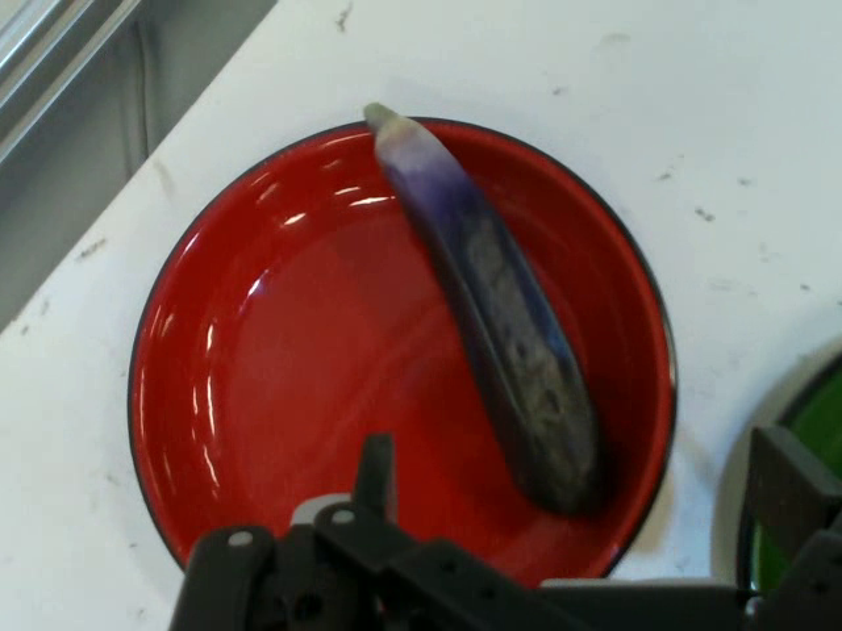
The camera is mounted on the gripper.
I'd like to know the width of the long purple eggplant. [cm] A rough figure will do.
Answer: 4
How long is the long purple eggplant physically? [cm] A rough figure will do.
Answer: 18
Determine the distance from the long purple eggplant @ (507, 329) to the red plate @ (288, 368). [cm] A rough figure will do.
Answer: 12
